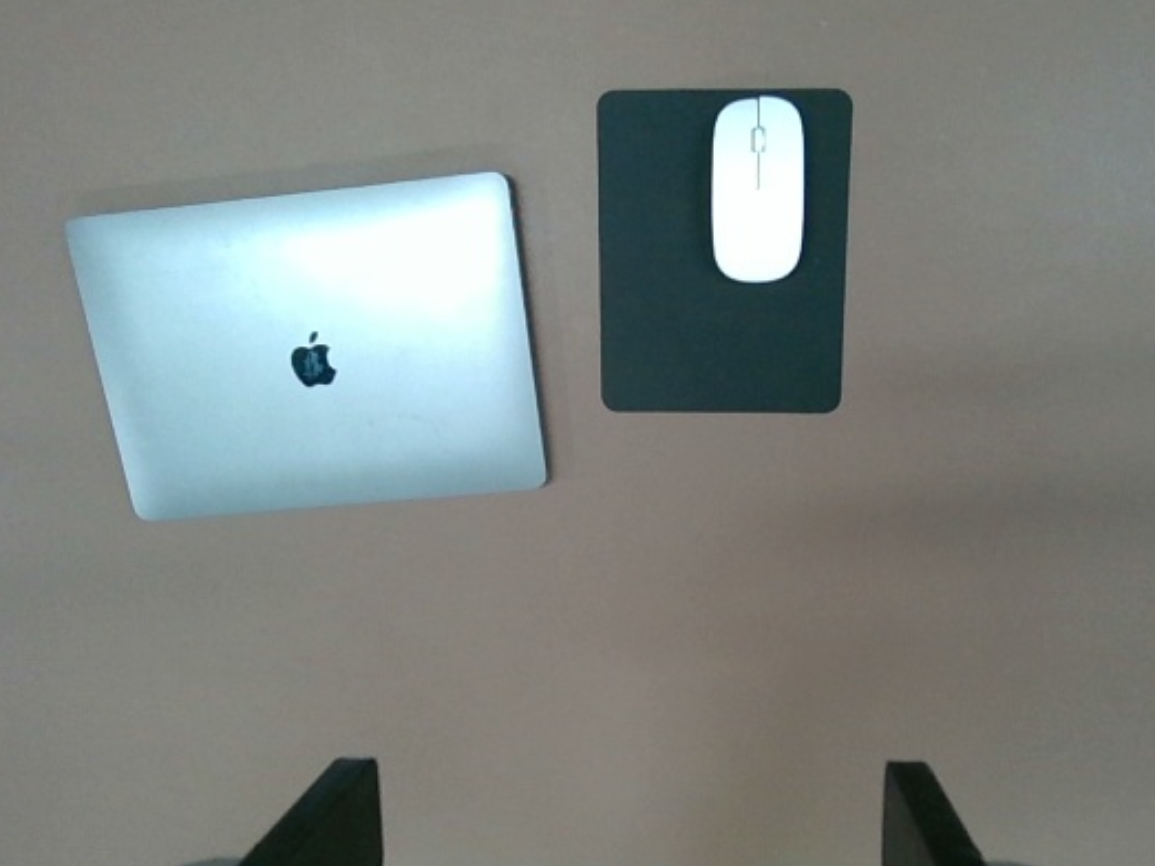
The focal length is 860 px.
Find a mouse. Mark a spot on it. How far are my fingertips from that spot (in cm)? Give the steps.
Where the fingertips would meet: pixel (631, 806), depth ≈ 16.4 cm
Mouse: pixel (758, 131), depth ≈ 53.5 cm
Ahead = object depth - fingertip depth = 53.5 - 16.4 = 37.1 cm
Right of the fingertips ≈ 5.6 cm
Down from the fingertips ≈ -28.2 cm
Distance = √(ahead² + right² + down²) = √(37.1² + 5.6² + (-28.2)²) = 46.9 cm
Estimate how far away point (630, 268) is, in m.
0.576
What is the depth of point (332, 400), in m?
0.595
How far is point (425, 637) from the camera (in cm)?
64.2
